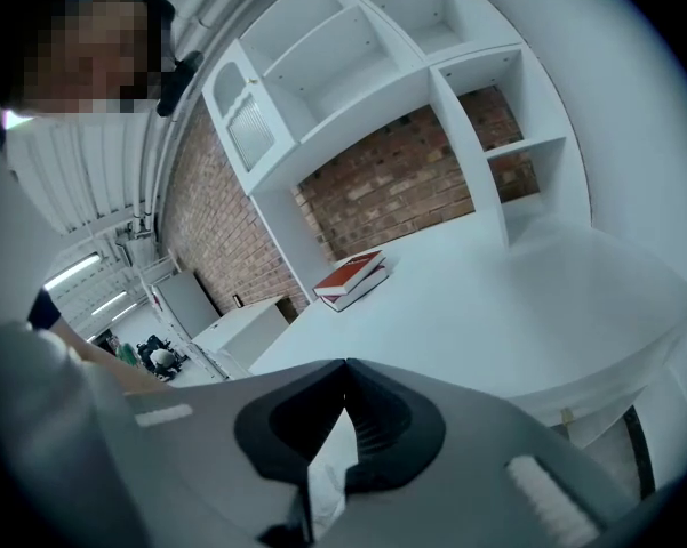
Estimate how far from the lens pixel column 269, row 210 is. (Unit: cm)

62.9 cm

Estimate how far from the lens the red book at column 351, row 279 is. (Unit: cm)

50.4 cm

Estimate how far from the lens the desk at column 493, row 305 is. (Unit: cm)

25.1 cm

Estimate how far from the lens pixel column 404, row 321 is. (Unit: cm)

34.9 cm

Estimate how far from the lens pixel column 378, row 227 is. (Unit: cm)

74.9 cm

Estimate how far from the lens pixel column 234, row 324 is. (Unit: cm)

110.9 cm

